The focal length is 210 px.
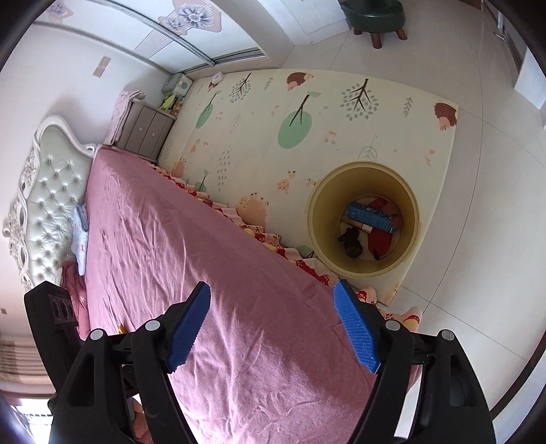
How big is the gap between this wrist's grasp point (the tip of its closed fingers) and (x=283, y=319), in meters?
0.195

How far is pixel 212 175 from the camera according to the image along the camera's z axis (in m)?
1.124

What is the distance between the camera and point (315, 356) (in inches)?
9.75

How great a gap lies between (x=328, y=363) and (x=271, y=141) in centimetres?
93.1

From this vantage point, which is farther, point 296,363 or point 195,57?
point 195,57

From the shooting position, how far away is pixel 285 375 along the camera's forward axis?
24.2 cm

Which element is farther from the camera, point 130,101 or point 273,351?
point 130,101

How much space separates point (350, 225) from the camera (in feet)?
2.340

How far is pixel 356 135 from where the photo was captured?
734mm

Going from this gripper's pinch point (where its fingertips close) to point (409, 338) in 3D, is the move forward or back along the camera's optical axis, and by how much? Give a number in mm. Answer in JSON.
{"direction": "back", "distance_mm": 65}

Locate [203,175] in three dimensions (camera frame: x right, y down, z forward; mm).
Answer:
(-404, -325, 1168)

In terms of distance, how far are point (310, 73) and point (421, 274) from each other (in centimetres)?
106.4

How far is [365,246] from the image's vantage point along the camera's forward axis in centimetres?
67.9

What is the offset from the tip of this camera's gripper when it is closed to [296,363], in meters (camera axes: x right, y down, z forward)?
(0.032, 0.144, 0.113)

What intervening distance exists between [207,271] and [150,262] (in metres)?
0.220

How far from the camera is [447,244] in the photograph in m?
0.540

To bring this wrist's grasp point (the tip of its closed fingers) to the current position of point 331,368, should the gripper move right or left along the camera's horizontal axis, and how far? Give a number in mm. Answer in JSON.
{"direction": "right", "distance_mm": 80}

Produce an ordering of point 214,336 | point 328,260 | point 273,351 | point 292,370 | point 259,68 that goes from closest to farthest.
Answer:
point 292,370, point 273,351, point 214,336, point 328,260, point 259,68

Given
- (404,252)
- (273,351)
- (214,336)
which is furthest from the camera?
(404,252)

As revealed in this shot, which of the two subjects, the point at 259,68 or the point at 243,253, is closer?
the point at 243,253

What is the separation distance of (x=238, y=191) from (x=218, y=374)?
0.839 metres

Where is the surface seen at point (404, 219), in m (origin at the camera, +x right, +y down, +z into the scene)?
(0.411, -0.032, 0.556)

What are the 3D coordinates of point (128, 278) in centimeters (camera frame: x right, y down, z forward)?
(-45.8, 15.7, 54.5)

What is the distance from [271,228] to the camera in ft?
2.921

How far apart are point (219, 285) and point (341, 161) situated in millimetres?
665

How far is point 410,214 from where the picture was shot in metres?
0.451

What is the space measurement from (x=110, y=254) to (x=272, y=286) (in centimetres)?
75.5
